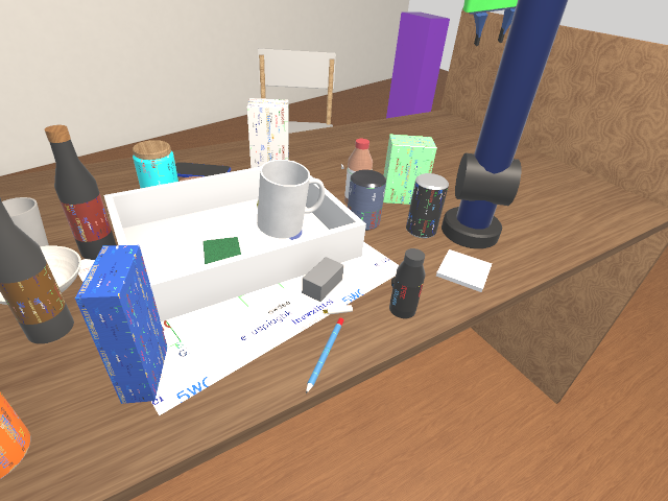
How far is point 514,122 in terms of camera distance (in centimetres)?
69.9

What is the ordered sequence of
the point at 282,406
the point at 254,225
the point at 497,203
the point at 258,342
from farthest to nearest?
the point at 254,225 > the point at 497,203 > the point at 258,342 > the point at 282,406

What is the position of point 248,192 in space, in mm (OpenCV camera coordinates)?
(-193, -131, 912)

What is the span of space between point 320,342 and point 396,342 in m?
0.115

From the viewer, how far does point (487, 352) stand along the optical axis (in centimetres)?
167.4

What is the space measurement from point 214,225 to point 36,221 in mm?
301

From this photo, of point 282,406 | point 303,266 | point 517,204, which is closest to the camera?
point 282,406

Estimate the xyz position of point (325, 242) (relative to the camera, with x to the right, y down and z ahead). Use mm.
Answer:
(-16, -14, 713)

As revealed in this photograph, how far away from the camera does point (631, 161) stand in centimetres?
107.4

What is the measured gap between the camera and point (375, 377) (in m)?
1.540

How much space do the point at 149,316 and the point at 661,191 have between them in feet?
4.002

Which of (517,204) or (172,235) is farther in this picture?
(517,204)

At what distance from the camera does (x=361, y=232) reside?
748mm

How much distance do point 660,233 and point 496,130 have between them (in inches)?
27.20

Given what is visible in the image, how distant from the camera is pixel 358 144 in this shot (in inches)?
33.98

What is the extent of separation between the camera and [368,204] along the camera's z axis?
0.817 m

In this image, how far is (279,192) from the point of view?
0.667 m

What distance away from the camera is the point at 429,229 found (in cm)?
83.4

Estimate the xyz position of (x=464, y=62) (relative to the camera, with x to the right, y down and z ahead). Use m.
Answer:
(0.467, -0.671, 1.435)

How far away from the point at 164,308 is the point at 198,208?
316mm

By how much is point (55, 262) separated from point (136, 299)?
0.349 meters

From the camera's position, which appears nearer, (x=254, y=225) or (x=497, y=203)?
(x=497, y=203)

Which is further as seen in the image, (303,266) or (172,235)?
(172,235)
